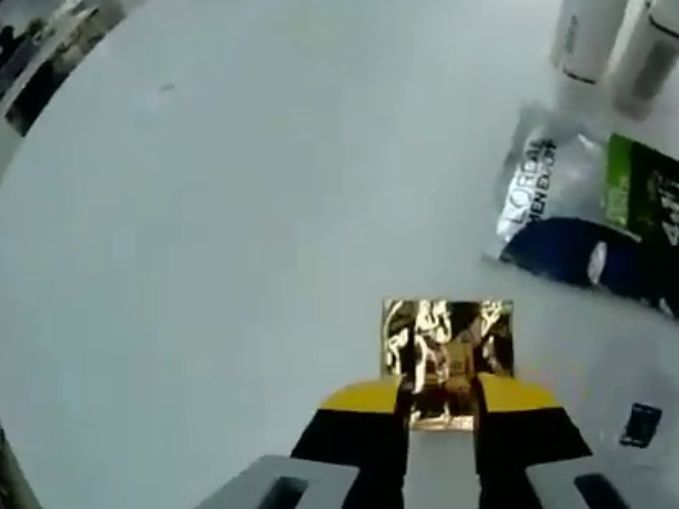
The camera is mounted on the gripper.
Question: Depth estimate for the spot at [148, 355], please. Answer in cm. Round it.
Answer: 19

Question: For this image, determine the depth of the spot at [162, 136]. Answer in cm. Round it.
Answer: 28

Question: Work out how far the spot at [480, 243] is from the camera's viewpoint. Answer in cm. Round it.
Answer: 17

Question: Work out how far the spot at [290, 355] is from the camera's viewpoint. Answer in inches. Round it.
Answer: 7

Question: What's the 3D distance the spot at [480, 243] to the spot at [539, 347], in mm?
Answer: 62

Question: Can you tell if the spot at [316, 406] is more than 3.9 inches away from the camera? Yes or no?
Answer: yes

